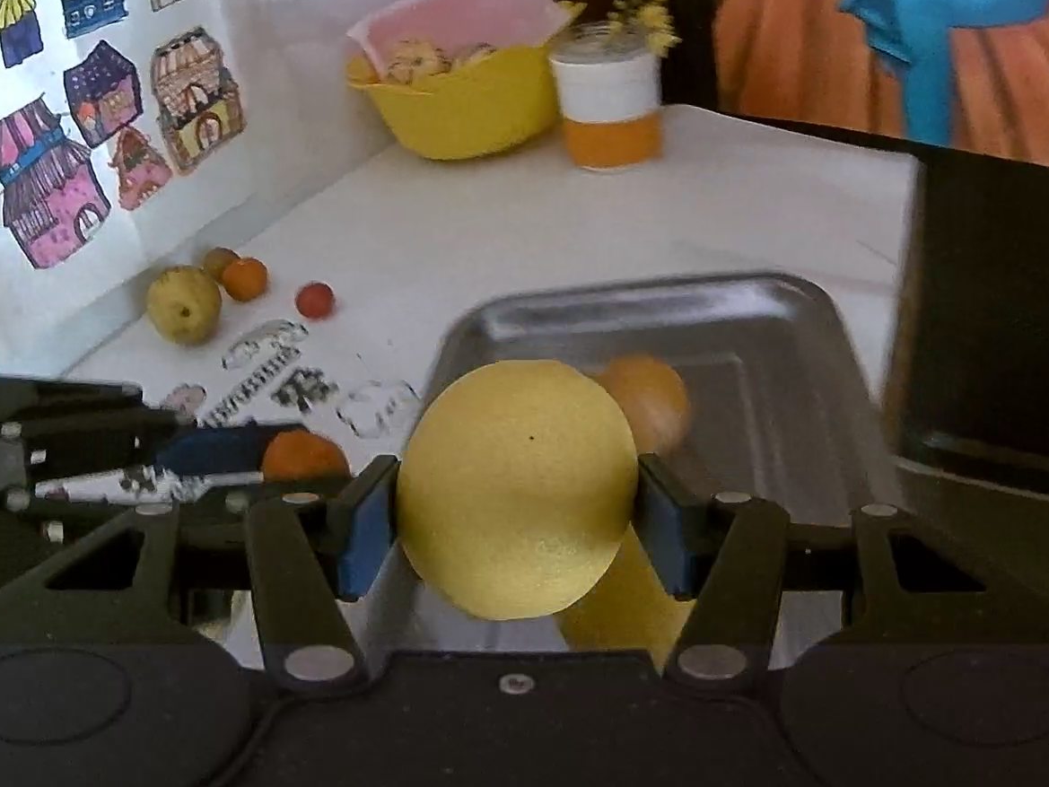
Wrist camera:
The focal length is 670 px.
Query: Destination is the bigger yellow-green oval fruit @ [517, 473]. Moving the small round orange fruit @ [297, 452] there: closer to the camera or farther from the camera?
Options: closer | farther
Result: closer
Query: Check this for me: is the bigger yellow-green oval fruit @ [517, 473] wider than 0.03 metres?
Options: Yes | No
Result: Yes
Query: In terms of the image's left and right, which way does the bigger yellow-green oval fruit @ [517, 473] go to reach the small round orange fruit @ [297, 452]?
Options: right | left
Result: left
